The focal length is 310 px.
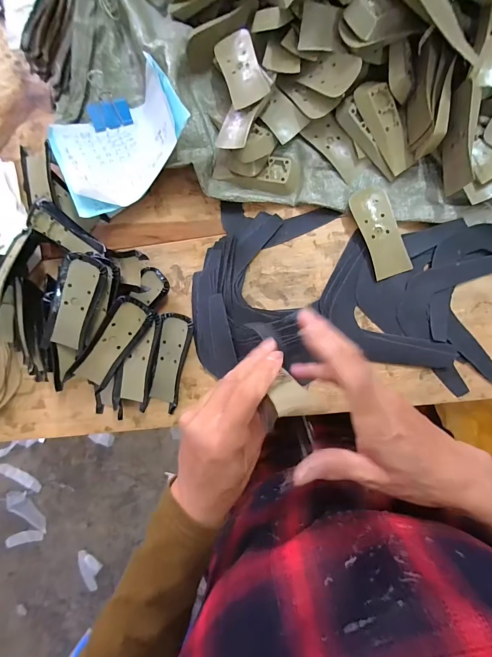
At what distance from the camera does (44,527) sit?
1109mm

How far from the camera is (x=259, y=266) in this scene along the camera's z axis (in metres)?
0.392

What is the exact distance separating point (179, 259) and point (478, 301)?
366 mm

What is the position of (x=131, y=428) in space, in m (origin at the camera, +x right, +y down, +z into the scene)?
(-0.142, 0.124, 0.385)

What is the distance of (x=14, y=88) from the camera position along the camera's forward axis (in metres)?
0.446

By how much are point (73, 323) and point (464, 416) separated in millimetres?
989

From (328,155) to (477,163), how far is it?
0.161m

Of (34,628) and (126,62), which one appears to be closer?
(126,62)

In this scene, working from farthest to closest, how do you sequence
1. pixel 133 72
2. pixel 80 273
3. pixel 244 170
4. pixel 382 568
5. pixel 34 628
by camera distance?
pixel 34 628
pixel 133 72
pixel 244 170
pixel 80 273
pixel 382 568

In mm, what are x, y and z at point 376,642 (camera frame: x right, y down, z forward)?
(63, 151, 150)

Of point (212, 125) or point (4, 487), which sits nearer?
point (212, 125)

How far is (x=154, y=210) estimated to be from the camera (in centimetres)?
41.0

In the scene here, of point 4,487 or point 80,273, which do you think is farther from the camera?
point 4,487

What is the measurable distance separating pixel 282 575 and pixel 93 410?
0.295 m

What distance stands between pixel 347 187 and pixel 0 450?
1.416 meters

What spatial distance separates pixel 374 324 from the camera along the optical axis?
0.373 meters

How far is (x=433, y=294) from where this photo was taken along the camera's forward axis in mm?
366

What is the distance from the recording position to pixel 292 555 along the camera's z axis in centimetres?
21.3

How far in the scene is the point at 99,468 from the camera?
1.105 metres

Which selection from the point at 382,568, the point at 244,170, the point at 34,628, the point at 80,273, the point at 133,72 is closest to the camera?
the point at 382,568

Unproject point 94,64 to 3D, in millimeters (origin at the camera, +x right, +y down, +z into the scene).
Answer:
(-204, -355, 417)

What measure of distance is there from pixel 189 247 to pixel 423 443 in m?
0.330

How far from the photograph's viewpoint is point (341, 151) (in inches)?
15.16
